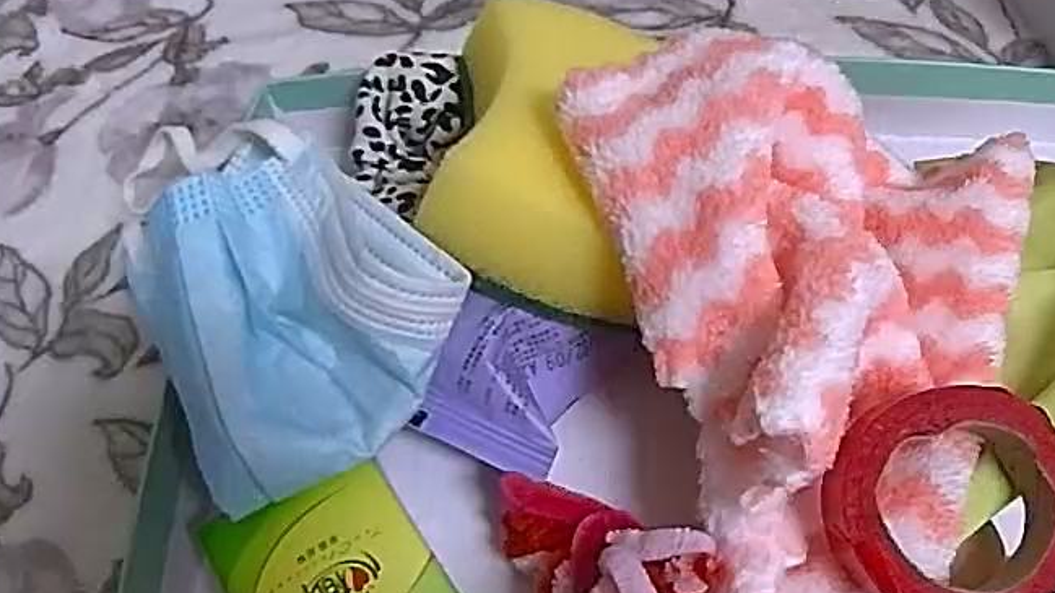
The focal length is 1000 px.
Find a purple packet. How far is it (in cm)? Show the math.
Location: (499, 382)
Edge pixels: (475, 458), (539, 316)
Apparent span = sqrt((539 - 475)^2 + (458 - 316)^2) = 156 px
Physical span: about 3.8 cm
Distance from the camera = focal length * physical span / apparent span = 1000 * 3.8 / 156 = 24.4 cm
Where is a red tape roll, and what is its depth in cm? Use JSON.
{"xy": [955, 512], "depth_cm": 20.6}
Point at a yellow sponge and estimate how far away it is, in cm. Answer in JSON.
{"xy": [524, 171], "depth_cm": 22.4}
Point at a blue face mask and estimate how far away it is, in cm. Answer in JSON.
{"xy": [280, 317], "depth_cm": 22.0}
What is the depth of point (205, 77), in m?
0.349
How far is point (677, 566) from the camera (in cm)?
20.3
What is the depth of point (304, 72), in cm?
34.6
